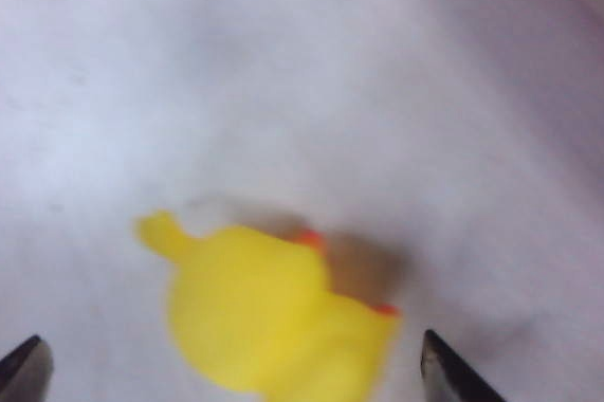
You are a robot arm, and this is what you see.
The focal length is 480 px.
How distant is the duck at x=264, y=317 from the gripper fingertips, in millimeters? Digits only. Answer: 7
